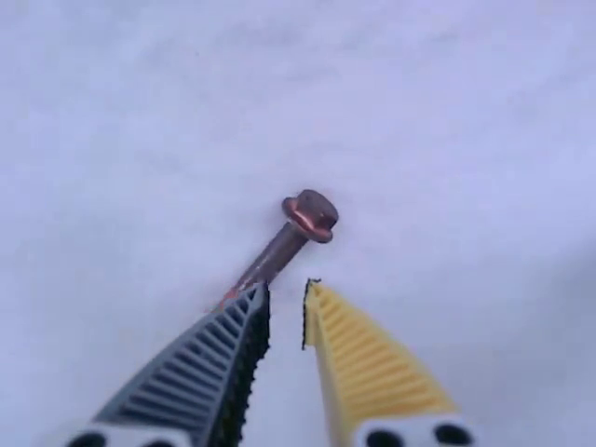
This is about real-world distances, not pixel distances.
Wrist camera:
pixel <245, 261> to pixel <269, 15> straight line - 8.9 cm
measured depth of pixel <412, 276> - 18.4 cm
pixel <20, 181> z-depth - 14.4 cm
